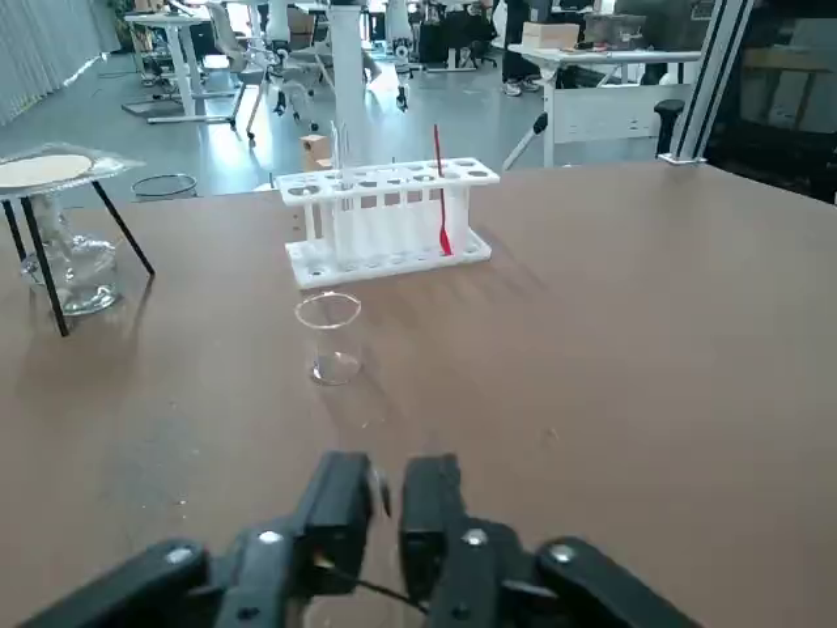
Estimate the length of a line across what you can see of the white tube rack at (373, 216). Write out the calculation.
Real span ≈ 11.3 cm
Edge pixels: (385, 165), (401, 272)
Span in the image = √((401 − 385)² + (272 − 165)²) = 108 px
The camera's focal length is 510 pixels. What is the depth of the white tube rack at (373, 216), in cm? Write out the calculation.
Distance from the camera = focal length × real span / span in the image = 510 × 11.3 / 108 = 53.4 cm
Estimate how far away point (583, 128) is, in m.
2.545
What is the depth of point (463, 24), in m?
6.273
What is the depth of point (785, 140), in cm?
163.8
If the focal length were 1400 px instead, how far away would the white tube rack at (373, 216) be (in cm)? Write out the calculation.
Distance from the camera = focal length × real span / span in the image = 1400 × 11.3 / 108 = 146.5 cm
